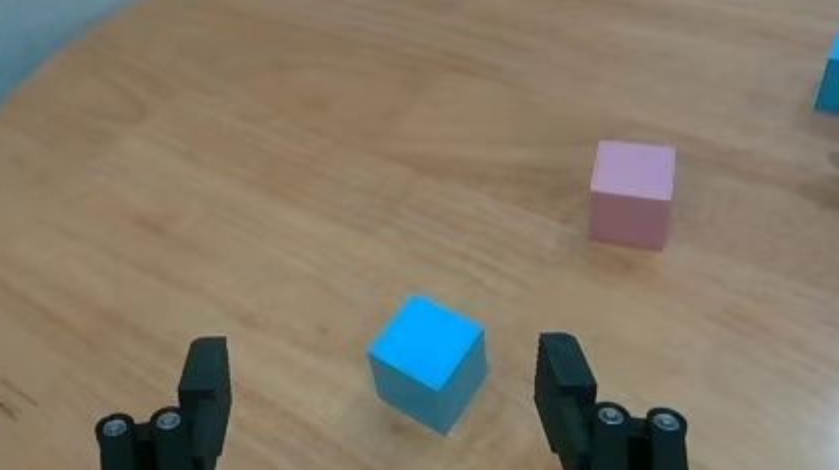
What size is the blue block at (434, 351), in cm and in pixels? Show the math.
True size ≈ 4.1 cm
Opposite edges: (398, 409), (458, 314)
Apparent size = √((458 − 398)² + (409 − 314)²) = 112 px
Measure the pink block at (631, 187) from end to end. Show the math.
True size ≈ 4.1 cm
Opposite edges: (625, 243), (637, 144)
Apparent size = √((637 − 625)² + (243 − 144)²) = 100 px
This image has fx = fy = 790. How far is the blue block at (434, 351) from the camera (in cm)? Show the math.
Depth = focal length × true size / apparent size = 790 × 4.1 / 112 = 28.9 cm
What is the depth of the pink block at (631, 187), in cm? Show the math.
Depth = focal length × true size / apparent size = 790 × 4.1 / 100 = 32.4 cm
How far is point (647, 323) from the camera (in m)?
0.296
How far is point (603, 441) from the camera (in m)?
0.139
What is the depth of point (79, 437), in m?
0.302
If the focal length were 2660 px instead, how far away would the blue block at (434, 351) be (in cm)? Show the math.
Depth = focal length × true size / apparent size = 2660 × 4.1 / 112 = 97.4 cm
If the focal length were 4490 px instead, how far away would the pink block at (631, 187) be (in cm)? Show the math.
Depth = focal length × true size / apparent size = 4490 × 4.1 / 100 = 184.1 cm
